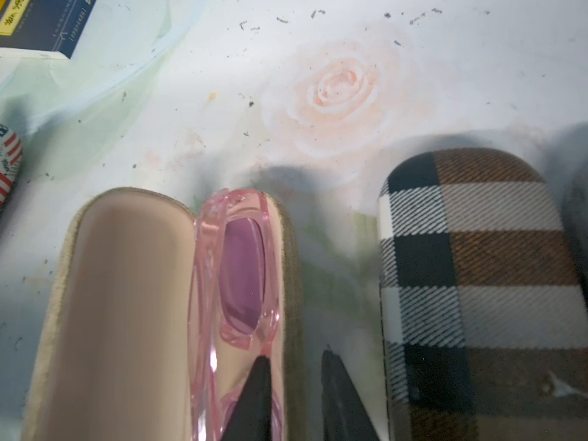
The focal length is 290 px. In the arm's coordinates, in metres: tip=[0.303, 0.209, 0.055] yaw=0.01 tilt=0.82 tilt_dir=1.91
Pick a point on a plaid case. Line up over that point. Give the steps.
Plaid case: pixel (479, 292)
Spot straight below the gripper: (302, 358)
Error right in the image ≈ 0.059 m
Error up in the image ≈ 0.021 m
Image right, in the arm's axes = (cos(yaw), sin(yaw)) = (cos(0.01), sin(0.01)) = (1.000, 0.010)
Image up, in the arm's axes = (-sin(yaw), cos(yaw)) = (-0.010, 1.000)
Move = error right × image right + error up × image up = 0.059 × (1.000, 0.010) + 0.021 × (-0.010, 1.000) = (0.059, 0.022) m
New position = tip + move = (0.303, 0.209) + (0.059, 0.022) = (0.362, 0.231) m
Distance to move = √(0.059² + 0.022²) = 0.063 m
Lined up before moving (within 0.02 m)? 0.063 ≥ 0.02, so no
